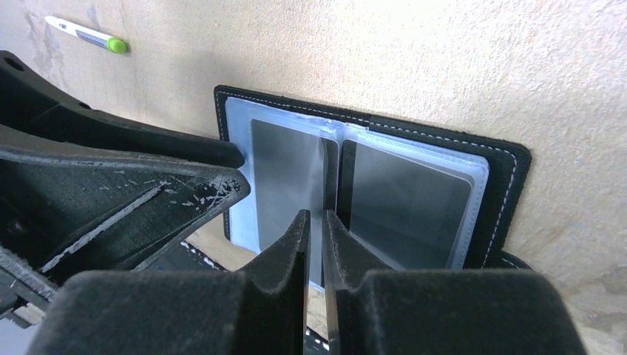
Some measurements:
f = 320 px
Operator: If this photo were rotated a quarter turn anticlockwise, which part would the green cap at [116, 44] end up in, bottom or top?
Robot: Bottom
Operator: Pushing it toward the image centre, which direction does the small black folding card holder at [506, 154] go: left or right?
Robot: Left
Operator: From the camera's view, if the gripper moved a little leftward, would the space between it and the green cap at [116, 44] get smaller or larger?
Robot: Smaller
